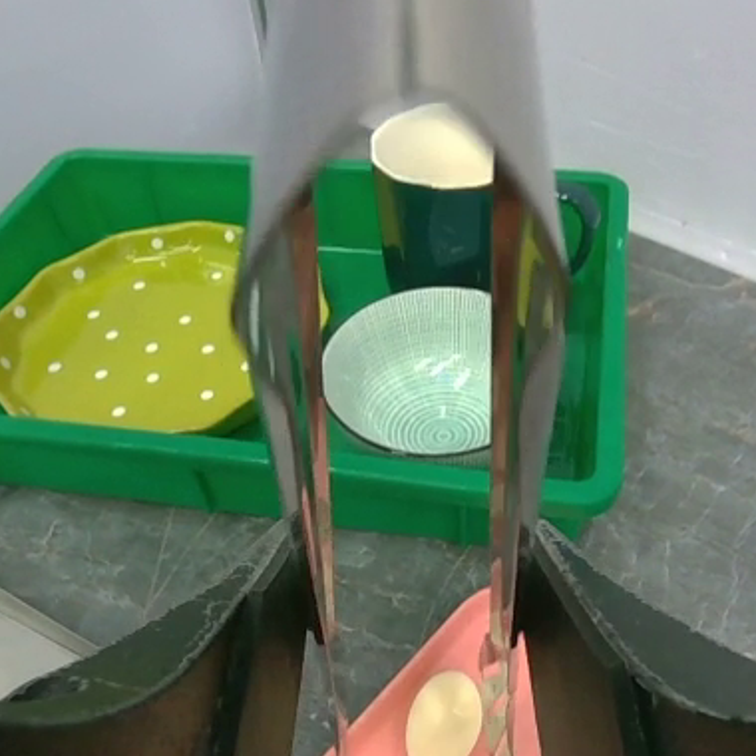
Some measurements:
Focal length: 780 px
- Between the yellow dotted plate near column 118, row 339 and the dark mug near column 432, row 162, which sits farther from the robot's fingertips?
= yellow dotted plate
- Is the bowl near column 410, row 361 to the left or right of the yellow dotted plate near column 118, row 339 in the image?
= right
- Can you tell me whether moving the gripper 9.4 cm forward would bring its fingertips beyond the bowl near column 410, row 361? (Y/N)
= N
